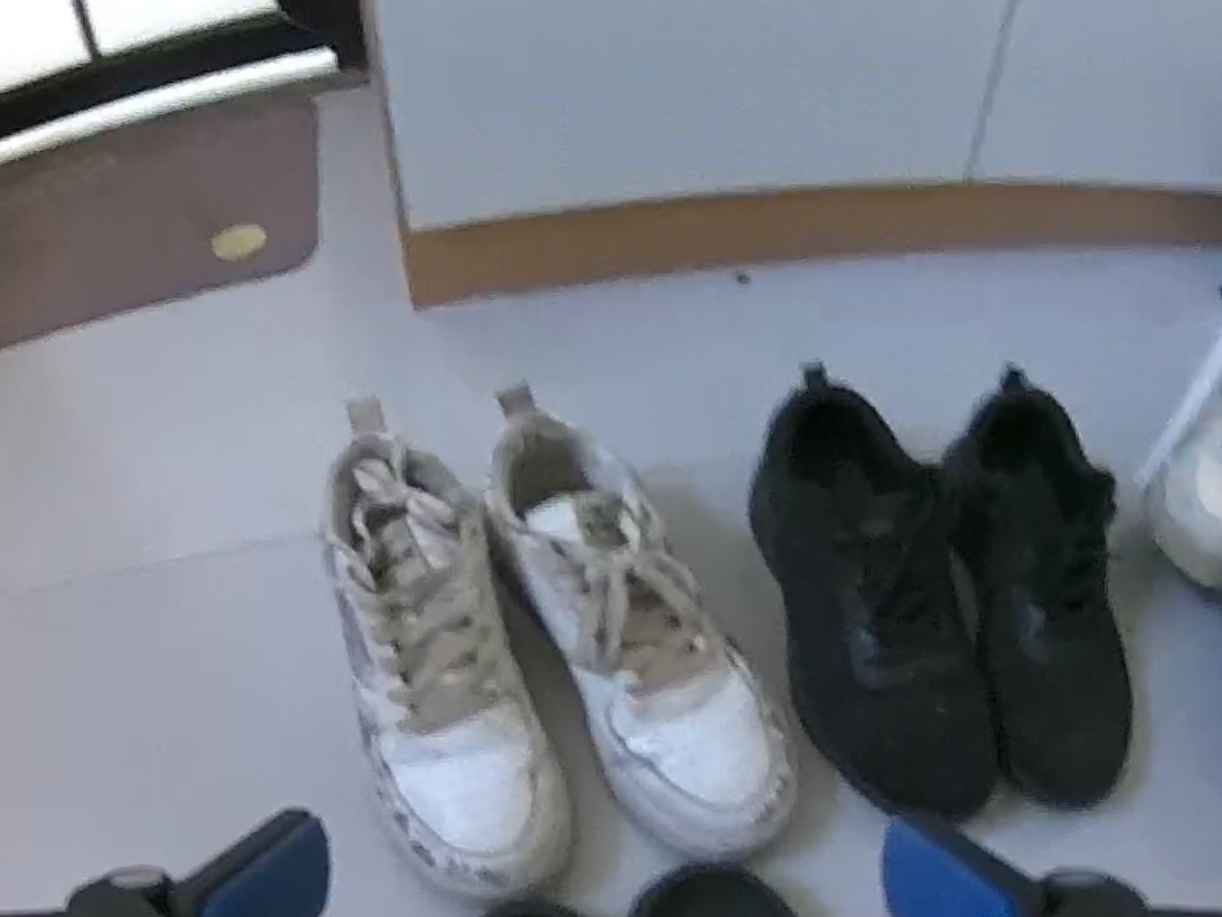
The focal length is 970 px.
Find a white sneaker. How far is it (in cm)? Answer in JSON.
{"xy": [694, 748], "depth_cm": 49.1}
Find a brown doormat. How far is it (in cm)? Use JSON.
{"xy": [103, 227], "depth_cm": 86.4}
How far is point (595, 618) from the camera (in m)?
0.486
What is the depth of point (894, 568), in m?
0.505
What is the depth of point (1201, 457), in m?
0.567
